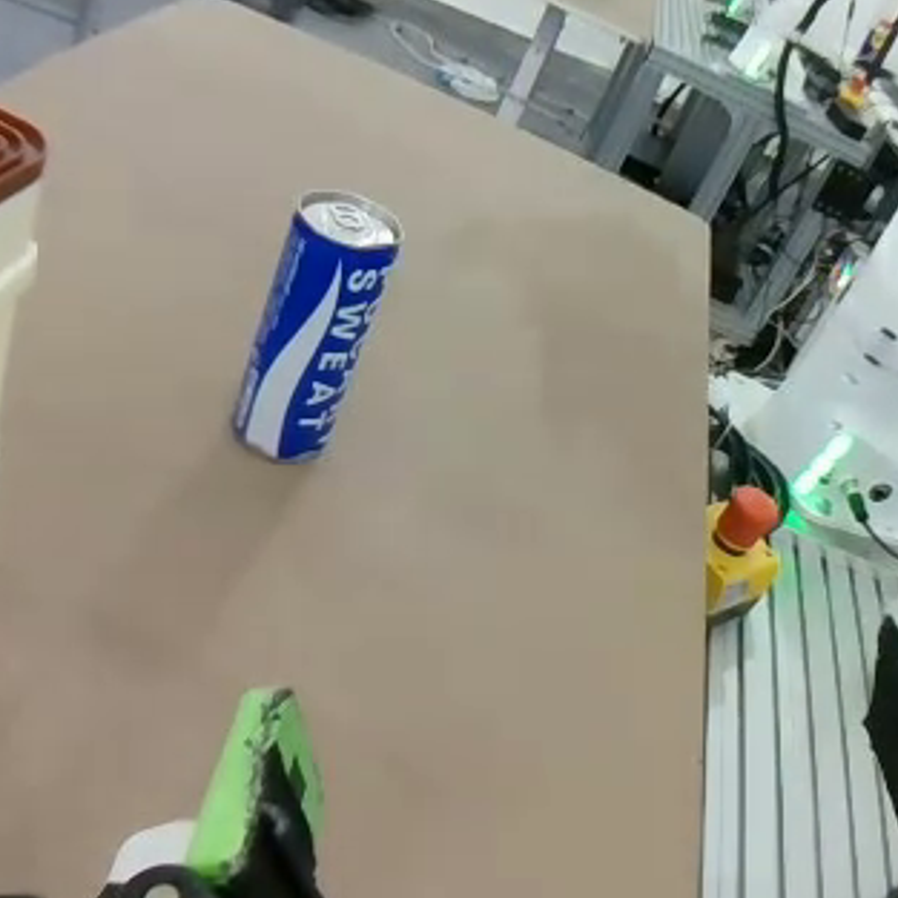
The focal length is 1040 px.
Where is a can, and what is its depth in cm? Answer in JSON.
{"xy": [314, 328], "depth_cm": 48.3}
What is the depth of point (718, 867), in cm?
59.7
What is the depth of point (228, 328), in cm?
58.9
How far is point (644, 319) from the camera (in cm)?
82.0
